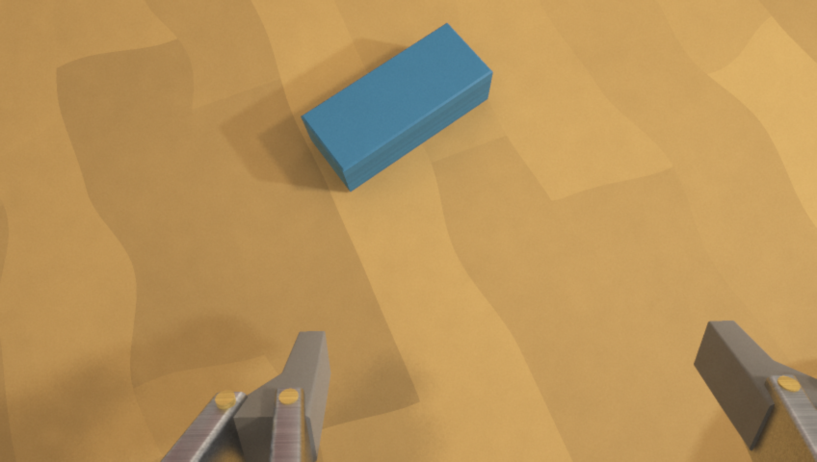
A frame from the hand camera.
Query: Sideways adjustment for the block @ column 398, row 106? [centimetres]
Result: Roughly 3.4cm left.
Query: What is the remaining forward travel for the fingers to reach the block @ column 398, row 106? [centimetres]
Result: Around 13.0cm to go.
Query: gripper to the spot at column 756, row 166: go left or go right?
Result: From what I can see, right.
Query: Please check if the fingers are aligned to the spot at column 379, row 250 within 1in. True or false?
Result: False.
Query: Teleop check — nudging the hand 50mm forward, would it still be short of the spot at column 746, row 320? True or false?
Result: True.
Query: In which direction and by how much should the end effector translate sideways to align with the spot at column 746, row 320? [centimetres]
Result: Best guess: 12.2cm right.
